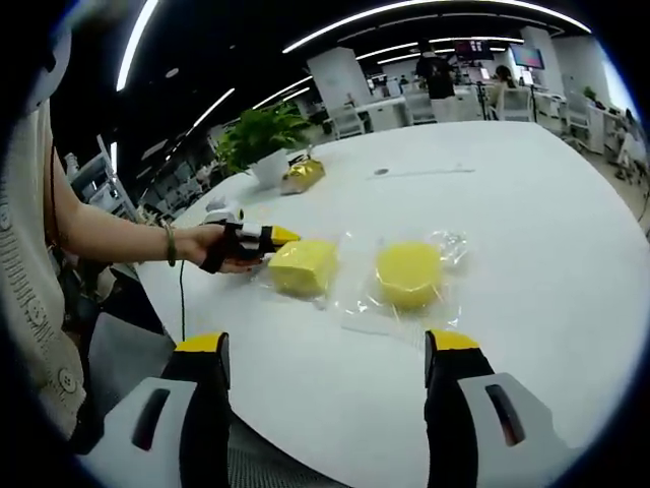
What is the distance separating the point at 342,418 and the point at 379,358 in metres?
0.07

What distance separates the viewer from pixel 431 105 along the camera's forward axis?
6.738 ft

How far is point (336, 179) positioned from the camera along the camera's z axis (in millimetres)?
632

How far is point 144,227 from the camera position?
0.26m

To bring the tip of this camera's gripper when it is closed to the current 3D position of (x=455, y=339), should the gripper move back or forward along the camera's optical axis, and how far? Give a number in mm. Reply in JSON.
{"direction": "back", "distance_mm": 45}

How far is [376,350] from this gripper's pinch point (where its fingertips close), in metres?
0.10

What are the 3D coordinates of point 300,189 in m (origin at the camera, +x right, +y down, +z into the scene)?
(-0.081, -0.156, 0.642)

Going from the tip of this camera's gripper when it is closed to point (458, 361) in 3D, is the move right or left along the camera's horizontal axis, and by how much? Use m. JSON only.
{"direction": "right", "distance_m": 0.045}

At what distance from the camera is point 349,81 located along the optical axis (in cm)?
413.8

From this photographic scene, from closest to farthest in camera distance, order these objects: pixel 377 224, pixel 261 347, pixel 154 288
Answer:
pixel 261 347 → pixel 377 224 → pixel 154 288

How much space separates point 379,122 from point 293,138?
2.52m

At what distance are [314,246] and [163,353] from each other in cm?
35.1

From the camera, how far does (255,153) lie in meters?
0.72

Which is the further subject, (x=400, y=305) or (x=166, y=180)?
(x=166, y=180)

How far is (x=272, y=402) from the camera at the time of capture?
0.18 metres

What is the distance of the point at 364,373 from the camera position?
183 mm

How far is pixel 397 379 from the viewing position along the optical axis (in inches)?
6.47

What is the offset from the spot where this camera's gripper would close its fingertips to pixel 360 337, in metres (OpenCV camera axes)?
(0.026, 0.052, 0.092)

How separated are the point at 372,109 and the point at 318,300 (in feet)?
10.27

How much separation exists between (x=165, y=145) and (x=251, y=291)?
5922 mm

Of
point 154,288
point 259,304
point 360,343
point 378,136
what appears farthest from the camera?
point 378,136

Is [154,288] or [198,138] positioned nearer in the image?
[154,288]

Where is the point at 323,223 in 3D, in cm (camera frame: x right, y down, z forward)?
(-0.6, -3.7, 45.2)

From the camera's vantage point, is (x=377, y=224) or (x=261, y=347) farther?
(x=377, y=224)

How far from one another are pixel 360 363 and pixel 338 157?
31.77 inches

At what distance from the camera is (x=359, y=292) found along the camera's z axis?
0.27 meters

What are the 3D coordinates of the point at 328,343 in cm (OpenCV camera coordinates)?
(0.2, 11.8, 22.8)
